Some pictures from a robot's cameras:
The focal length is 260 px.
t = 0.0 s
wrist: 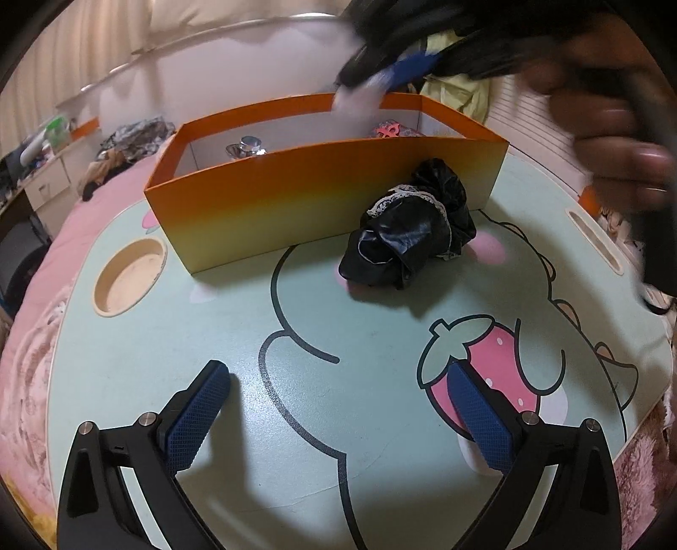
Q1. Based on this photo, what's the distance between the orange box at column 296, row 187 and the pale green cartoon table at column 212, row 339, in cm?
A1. 9.0

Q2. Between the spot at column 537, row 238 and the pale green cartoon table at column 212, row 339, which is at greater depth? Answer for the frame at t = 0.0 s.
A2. spot at column 537, row 238

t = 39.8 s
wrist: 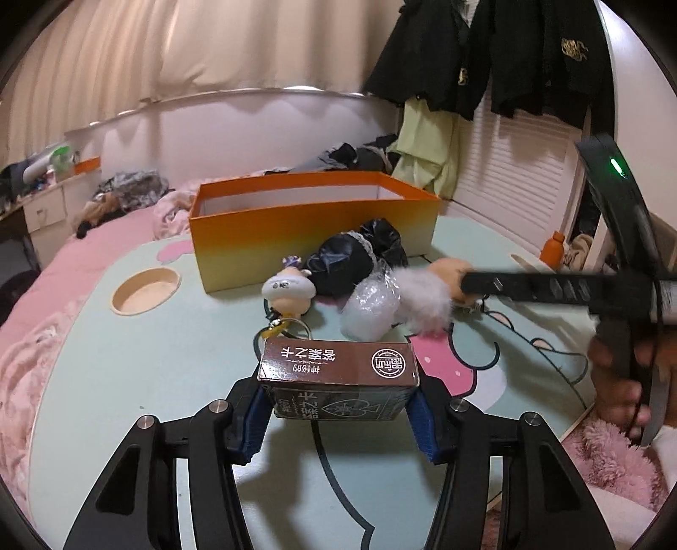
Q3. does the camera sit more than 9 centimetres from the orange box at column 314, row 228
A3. yes

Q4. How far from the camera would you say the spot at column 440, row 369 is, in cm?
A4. 14.9

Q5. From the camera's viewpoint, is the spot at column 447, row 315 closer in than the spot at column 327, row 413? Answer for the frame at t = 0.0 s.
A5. no

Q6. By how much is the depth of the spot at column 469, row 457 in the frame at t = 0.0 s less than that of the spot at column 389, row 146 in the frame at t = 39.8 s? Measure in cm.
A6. 115.8

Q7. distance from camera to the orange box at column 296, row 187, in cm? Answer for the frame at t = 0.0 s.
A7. 12.8

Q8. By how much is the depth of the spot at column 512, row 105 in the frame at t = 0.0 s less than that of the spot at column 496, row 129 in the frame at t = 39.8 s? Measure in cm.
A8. 11.4

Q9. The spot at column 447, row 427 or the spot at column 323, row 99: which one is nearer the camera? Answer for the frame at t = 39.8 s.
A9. spot at column 447, row 427

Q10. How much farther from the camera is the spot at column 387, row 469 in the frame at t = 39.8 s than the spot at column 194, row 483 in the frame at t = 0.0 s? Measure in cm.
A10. 2.3

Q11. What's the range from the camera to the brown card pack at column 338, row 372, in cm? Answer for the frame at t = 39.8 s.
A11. 8.7

